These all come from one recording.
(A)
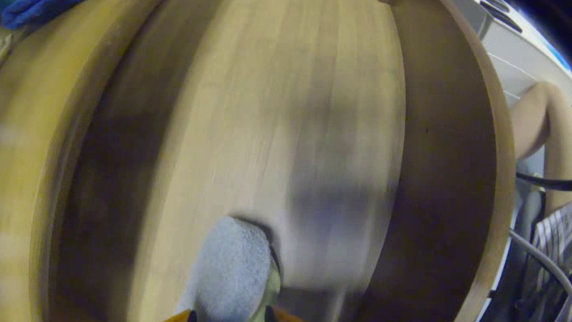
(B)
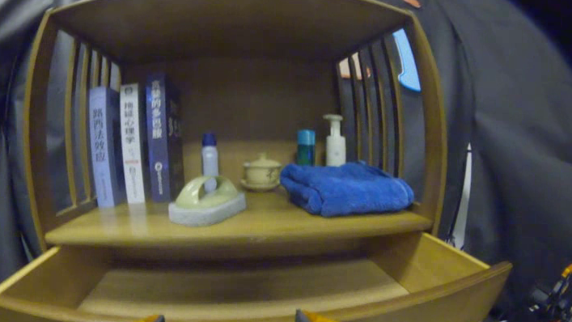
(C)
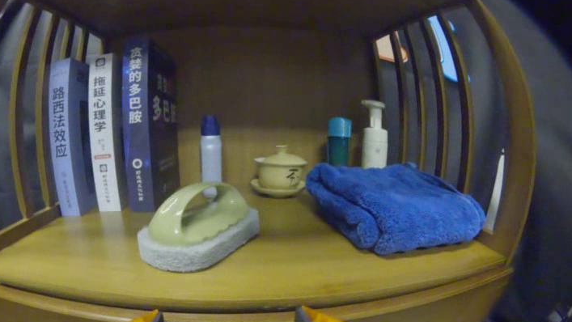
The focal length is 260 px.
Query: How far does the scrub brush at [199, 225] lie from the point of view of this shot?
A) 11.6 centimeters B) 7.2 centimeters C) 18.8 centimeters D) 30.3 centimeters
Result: C)
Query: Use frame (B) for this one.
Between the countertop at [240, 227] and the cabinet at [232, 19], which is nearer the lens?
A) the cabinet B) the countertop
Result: B)
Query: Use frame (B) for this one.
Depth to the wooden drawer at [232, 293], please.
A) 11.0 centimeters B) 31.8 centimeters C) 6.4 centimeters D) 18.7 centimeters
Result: B)
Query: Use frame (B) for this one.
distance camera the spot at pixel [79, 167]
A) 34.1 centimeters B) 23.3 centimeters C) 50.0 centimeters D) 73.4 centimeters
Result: A)
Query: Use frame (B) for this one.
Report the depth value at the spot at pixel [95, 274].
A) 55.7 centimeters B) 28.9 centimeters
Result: B)
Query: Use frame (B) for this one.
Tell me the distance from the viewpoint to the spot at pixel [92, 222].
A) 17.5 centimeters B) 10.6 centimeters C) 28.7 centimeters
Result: C)
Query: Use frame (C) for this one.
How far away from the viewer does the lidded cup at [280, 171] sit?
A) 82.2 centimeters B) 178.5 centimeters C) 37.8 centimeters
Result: C)
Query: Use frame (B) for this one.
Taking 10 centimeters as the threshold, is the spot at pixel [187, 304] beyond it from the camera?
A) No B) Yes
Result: B)
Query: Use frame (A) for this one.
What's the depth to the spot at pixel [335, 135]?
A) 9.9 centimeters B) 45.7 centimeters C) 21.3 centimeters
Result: C)
